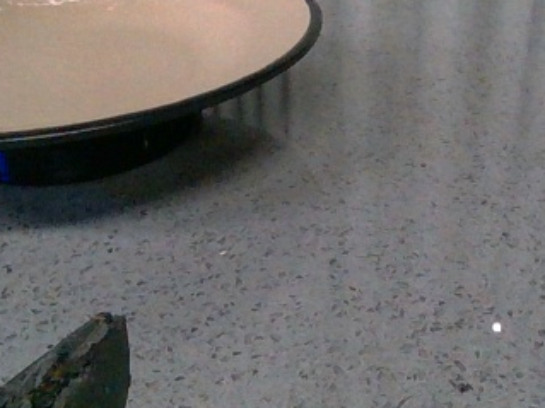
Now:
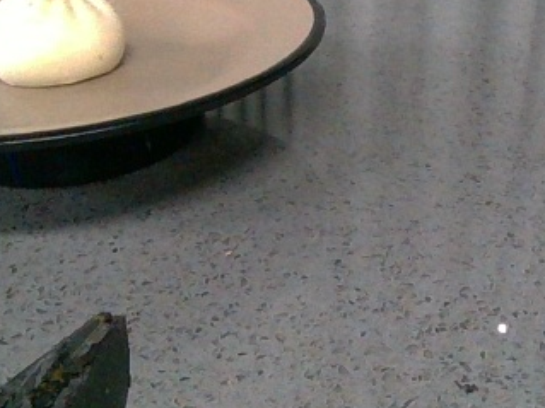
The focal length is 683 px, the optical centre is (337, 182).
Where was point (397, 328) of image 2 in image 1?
[392, 327]
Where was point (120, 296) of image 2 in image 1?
[115, 295]
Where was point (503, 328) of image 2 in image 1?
[497, 327]
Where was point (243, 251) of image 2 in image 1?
[238, 251]
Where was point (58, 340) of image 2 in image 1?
[57, 340]
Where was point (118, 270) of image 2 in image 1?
[113, 270]
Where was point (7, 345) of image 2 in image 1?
[2, 345]
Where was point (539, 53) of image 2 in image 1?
[535, 53]
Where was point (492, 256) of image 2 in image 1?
[488, 256]
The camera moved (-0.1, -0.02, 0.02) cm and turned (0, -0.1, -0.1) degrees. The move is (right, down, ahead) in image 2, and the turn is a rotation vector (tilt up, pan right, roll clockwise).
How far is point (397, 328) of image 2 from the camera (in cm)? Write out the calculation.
Same point in image 1: (392, 327)
Lens distortion: small
Without the rotation = (392, 327) rotated by (0, 0.1, 0.1) degrees = (393, 327)
Parallax in x = 393 - 397 = -4 px, too small to triangulate
Estimated depth: about 19.6 cm
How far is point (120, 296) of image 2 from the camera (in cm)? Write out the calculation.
Same point in image 1: (115, 295)
Lens distortion: small
Without the rotation = (115, 295) rotated by (0, 0.1, 0.1) degrees = (116, 295)
Parallax in x = 116 - 120 = -4 px, too small to triangulate
Estimated depth: about 20.8 cm
